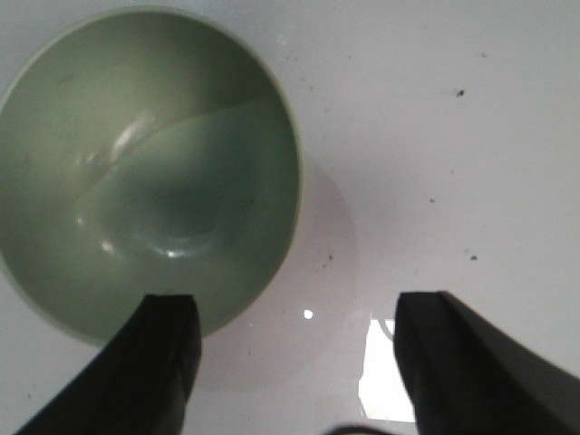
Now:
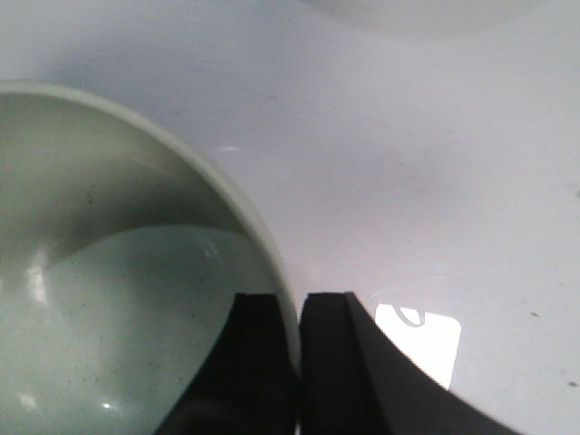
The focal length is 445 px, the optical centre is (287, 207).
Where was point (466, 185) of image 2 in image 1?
[357, 108]
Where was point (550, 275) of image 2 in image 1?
[436, 173]
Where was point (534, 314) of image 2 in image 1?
[428, 208]
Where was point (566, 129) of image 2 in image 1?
[430, 52]
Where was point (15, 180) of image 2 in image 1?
out of view
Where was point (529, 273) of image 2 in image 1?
[418, 174]
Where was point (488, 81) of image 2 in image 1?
[363, 21]
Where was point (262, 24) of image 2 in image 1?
out of view
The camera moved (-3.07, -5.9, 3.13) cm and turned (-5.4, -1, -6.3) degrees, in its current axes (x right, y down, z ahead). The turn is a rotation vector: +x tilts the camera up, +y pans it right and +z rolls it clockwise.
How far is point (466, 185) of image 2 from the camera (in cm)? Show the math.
In image 1: (357, 108)
Lens distortion: small
Without the rotation = (357, 108) rotated by (5.4, 1, 6.3) degrees = (380, 72)
Disparity in y = 72 − 185 = -113 px
Pixels from centre = 72 − 207 = -135 px
Depth = (focal length × move down − pixels from centre × move ahead) / disparity = (445 × (-5.9) − (-135) × 3.13) / (-113) = (-2625.5 − (-422.55)) / (-113) = -2202.95 / (-113) = 19.5 cm
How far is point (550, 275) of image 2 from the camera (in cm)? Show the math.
In image 1: (436, 173)
Lens distortion: small
Without the rotation = (436, 173) rotated by (5.4, 1, 6.3) degrees = (451, 147)
Disparity in y = 147 − 275 = -128 px
Pixels from centre = 147 − 207 = -60 px
Depth = (focal length × move down − pixels from centre × move ahead) / disparity = (445 × (-5.9) − (-60) × 3.13) / (-128) = (-2625.5 − (-187.8)) / (-128) = -2437.7 / (-128) = 19.0 cm
